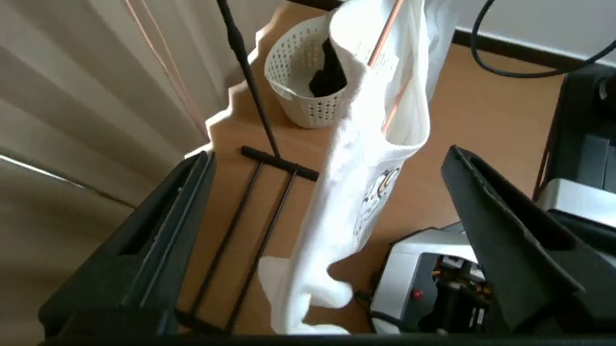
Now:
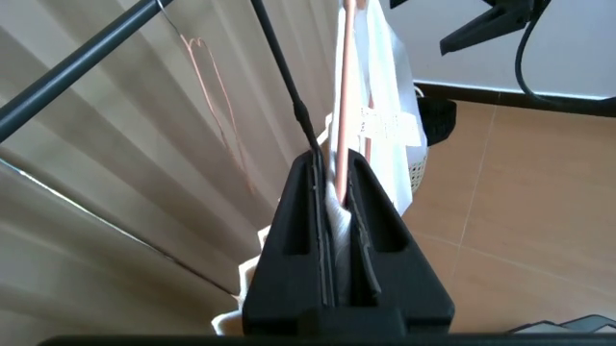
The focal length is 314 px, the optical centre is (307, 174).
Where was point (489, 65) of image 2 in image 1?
out of view
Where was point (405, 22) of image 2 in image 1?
out of view
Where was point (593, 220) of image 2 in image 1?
[481, 143]
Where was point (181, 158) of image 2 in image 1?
[90, 79]
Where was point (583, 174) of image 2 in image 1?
[481, 103]
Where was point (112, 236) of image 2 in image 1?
[16, 174]
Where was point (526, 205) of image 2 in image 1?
[435, 129]
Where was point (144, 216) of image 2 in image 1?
[54, 148]
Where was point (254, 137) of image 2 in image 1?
[176, 53]
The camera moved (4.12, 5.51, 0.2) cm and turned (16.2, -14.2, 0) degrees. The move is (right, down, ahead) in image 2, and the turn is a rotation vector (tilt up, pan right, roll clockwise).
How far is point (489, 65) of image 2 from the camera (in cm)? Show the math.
Match in image 1: out of view, so can't triangulate
Depth ~ 153.0 cm
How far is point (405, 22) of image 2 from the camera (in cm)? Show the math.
Match in image 1: out of view, so can't triangulate
Depth ~ 155.2 cm
